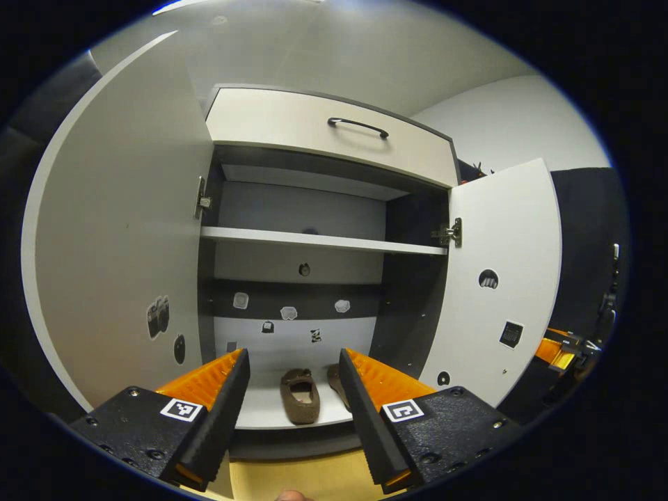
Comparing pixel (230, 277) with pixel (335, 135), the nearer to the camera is pixel (335, 135).
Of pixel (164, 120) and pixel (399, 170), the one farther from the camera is pixel (399, 170).
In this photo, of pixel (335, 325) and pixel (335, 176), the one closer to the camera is pixel (335, 176).
